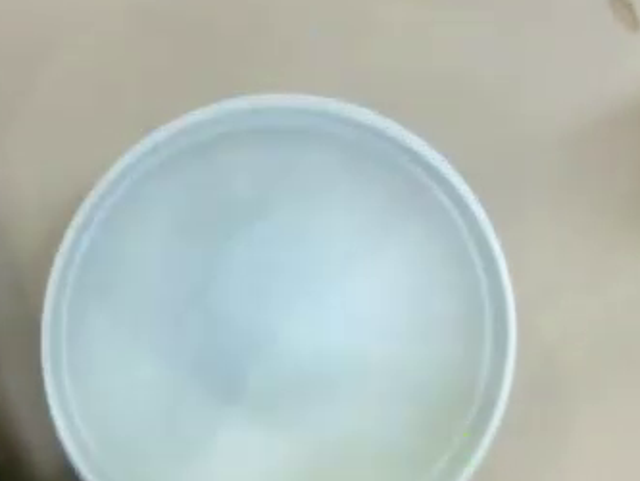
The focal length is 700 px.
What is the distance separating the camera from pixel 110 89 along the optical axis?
0.195m

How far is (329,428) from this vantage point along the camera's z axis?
18.7 centimetres

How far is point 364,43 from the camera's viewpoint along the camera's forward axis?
0.723 feet

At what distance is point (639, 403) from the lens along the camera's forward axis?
24.8 centimetres

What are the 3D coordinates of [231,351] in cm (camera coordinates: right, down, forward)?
(-2.3, 2.9, 18.1)

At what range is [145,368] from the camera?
0.175 meters

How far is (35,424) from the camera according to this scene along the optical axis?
0.591 feet

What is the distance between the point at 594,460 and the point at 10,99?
235 mm

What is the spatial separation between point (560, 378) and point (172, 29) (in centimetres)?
17.5

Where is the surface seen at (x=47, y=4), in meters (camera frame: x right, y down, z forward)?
(-0.080, -0.072, 0.190)

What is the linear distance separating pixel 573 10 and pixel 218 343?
18.4 cm

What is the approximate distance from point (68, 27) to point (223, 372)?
4.37 inches

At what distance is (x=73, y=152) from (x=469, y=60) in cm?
13.4

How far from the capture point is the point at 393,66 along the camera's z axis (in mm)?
223

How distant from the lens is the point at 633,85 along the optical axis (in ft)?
0.838

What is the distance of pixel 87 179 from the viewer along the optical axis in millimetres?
191

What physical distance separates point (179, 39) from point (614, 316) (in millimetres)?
181

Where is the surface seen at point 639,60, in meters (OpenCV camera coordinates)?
(0.131, -0.072, 0.258)
